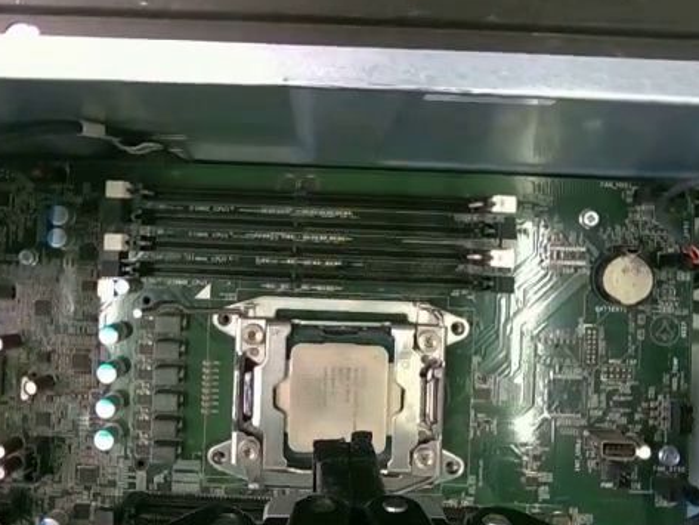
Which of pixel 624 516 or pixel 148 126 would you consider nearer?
pixel 148 126

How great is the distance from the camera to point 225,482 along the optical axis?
0.236 m

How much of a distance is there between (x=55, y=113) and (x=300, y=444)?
0.148 metres

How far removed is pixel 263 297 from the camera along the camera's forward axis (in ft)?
0.770

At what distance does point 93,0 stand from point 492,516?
0.369 feet

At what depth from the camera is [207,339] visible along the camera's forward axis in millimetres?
235

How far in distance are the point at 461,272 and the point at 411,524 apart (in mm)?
140

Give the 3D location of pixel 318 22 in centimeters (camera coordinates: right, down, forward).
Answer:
(-0.5, -3.7, 8.8)

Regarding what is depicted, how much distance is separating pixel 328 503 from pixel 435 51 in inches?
3.33

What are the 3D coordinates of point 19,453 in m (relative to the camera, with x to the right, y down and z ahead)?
(-0.133, 0.077, 0.229)

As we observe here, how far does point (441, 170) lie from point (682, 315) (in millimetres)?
116

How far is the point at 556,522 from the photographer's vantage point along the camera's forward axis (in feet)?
0.798

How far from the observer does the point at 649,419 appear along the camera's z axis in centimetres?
24.7

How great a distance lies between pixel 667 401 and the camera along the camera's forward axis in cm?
24.8

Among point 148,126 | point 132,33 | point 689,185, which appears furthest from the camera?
point 689,185

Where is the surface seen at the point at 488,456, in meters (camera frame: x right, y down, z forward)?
(0.056, 0.078, 0.243)

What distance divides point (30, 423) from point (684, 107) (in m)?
0.246

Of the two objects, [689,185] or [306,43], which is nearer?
[306,43]

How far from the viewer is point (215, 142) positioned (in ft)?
0.667

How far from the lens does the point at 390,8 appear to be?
0.087 meters

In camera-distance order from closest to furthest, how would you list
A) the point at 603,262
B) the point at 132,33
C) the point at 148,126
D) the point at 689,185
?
the point at 132,33, the point at 148,126, the point at 689,185, the point at 603,262

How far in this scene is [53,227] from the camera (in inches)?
9.00

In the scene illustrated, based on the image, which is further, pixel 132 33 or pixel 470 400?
pixel 470 400
